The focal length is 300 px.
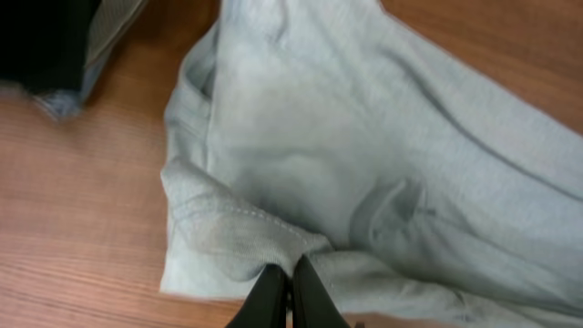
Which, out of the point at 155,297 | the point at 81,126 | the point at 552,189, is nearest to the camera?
the point at 81,126

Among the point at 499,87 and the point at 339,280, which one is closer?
the point at 339,280

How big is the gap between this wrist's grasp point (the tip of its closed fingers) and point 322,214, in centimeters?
15.2

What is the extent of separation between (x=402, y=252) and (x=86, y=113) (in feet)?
0.925

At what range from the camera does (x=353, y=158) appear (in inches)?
9.93

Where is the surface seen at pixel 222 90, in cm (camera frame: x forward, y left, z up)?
(22.3, 5.2, 5.6)

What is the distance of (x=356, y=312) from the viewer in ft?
0.837

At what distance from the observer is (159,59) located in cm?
22.1

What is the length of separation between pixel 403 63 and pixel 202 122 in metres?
0.173

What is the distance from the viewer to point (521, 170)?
0.934 feet

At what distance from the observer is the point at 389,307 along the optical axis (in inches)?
10.14

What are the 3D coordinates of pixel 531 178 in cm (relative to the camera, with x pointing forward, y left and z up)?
(28.5, -23.3, -1.3)

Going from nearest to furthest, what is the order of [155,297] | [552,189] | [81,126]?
[81,126], [155,297], [552,189]

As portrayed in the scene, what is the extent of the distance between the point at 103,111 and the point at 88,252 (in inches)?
4.31

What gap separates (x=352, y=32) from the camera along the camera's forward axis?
237 millimetres

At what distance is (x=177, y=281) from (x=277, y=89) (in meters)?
0.175

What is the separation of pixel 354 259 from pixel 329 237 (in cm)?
2.8

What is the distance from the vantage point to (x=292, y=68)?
233mm

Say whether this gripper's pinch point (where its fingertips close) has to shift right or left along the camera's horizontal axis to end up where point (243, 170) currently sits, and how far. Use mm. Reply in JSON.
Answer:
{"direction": "left", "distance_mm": 36}

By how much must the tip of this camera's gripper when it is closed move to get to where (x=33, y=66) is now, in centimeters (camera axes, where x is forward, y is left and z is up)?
(2.4, 10.4, 7.4)

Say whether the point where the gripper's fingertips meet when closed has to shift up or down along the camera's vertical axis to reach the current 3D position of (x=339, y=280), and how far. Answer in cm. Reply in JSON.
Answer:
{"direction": "down", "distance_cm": 6.2}

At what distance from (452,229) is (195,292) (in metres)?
0.236

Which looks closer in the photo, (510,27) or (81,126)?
(81,126)

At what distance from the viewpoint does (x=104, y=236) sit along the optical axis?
228 mm

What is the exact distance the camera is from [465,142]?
26.7 centimetres

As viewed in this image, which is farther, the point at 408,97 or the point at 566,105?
the point at 566,105

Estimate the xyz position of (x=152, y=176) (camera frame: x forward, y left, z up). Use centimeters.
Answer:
(22.9, 10.8, -0.9)
